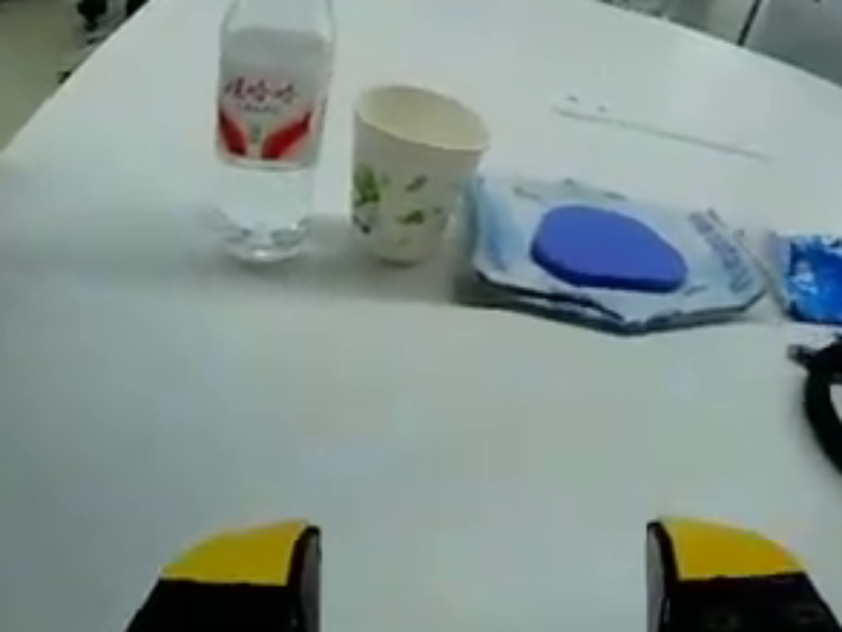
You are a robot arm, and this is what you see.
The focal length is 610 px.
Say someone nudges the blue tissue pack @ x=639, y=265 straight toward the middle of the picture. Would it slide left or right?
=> Left.
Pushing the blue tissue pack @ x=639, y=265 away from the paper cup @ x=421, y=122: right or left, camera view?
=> Right.
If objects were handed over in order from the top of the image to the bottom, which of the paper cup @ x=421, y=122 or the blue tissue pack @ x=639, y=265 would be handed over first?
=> The paper cup.
